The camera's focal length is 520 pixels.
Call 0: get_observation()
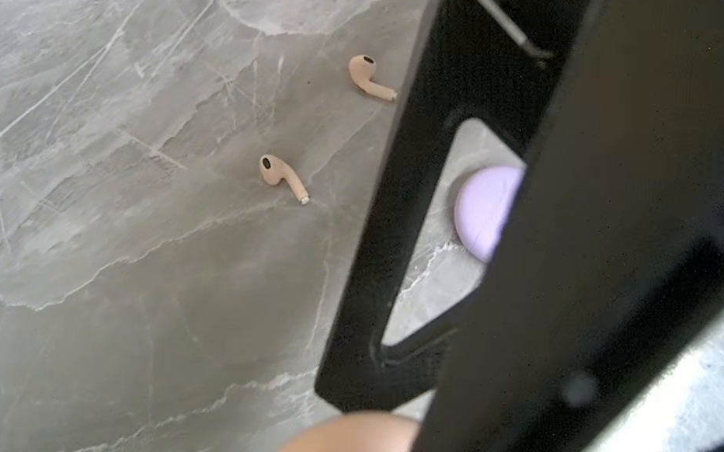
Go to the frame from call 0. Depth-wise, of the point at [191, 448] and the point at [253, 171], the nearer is the point at [191, 448].
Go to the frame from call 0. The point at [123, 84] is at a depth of three hundred fourteen millimetres.
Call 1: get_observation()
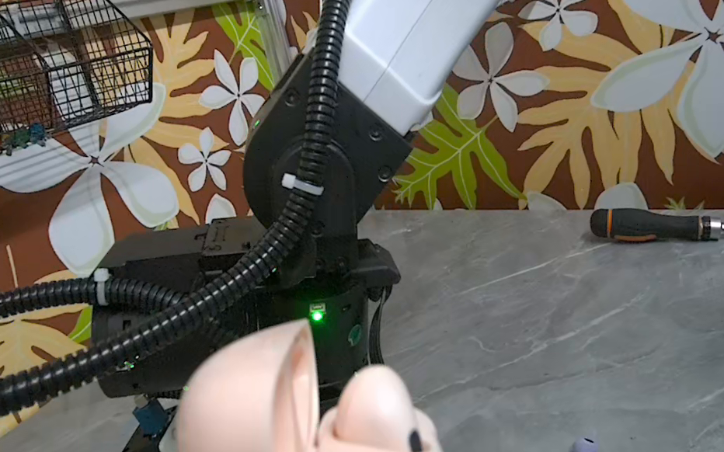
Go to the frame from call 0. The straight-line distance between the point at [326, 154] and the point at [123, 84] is one hundred thirty millimetres.
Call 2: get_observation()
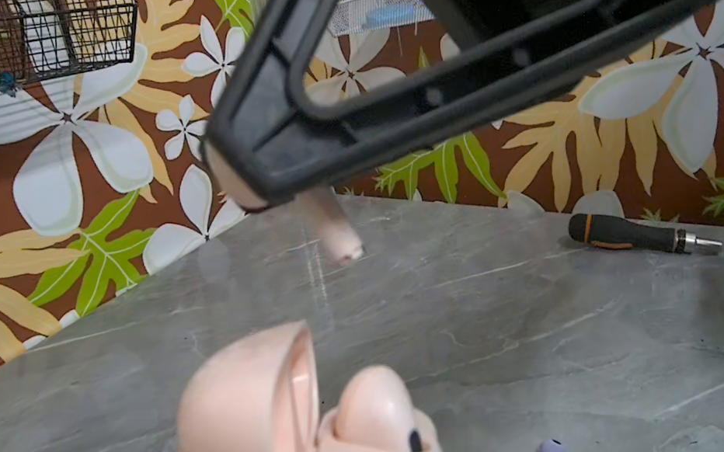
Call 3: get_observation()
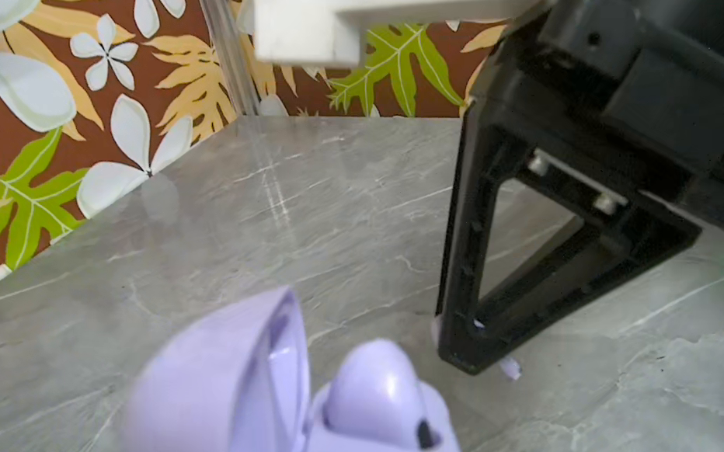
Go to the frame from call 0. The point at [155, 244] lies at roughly two hundred eighty-two millimetres from the camera.
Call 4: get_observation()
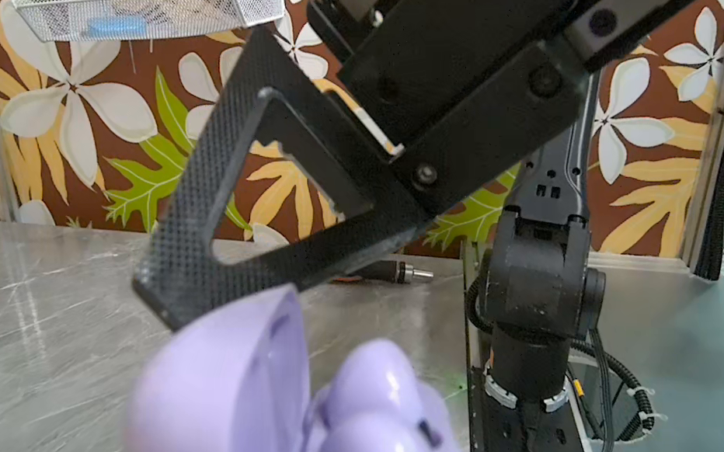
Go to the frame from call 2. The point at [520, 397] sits four hundred twenty-six millimetres from the camera.
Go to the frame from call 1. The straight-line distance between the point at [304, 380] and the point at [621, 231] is six hundred millimetres.
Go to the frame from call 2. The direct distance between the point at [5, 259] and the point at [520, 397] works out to five hundred eighty-eight millimetres.
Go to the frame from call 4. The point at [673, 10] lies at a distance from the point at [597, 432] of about three hundred eighty-two millimetres.
